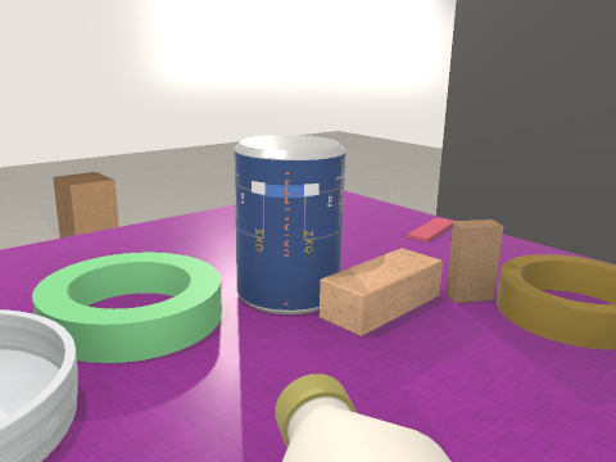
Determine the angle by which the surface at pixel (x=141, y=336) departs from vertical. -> 0°
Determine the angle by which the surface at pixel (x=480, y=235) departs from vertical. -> 0°
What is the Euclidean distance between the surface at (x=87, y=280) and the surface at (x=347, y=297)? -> 6.9 inches
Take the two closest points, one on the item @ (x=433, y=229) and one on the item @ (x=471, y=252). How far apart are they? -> 4.5 inches
